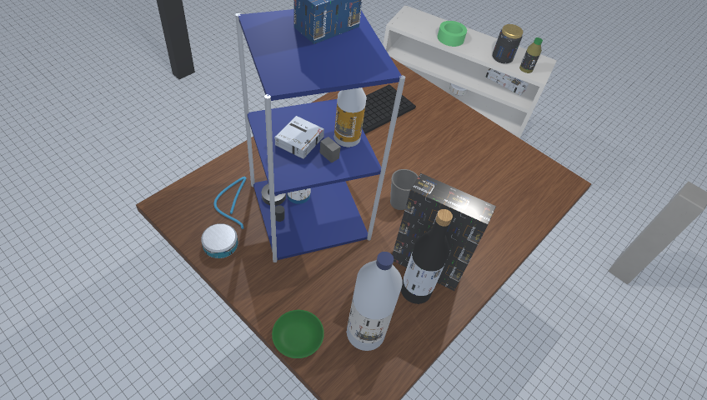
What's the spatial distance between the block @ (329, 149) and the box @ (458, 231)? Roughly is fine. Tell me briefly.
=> Approximately 1ft.
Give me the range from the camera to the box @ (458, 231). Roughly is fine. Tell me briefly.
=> 4ft or so.
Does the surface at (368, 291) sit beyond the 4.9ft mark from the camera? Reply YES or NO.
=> NO.
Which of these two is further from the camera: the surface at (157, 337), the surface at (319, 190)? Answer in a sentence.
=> The surface at (157, 337) is the more distant one.
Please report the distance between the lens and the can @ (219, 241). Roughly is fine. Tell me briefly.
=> Roughly 4ft from the viewpoint.
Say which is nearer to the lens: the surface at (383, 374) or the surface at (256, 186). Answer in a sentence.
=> The surface at (383, 374) sits closer.
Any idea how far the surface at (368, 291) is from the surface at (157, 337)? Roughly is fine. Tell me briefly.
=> approx 4ft
